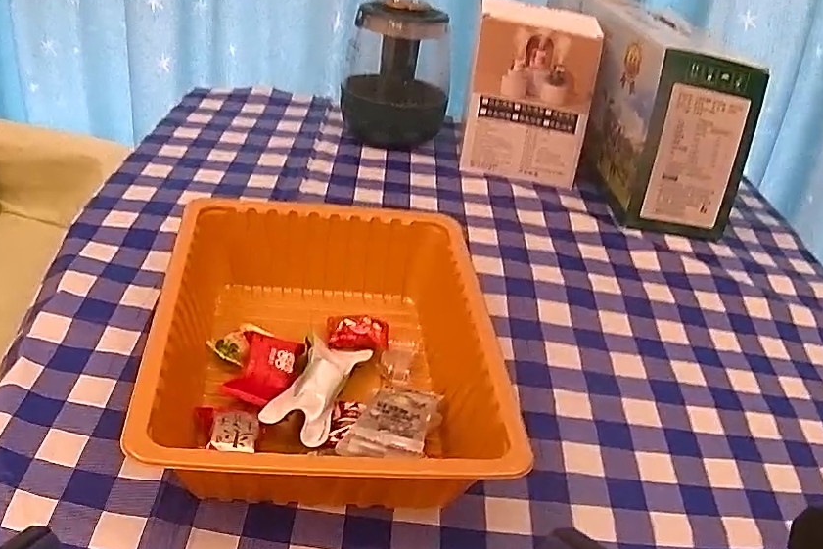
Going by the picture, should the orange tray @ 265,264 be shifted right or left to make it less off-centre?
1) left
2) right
2) right
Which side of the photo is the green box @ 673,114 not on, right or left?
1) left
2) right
1) left
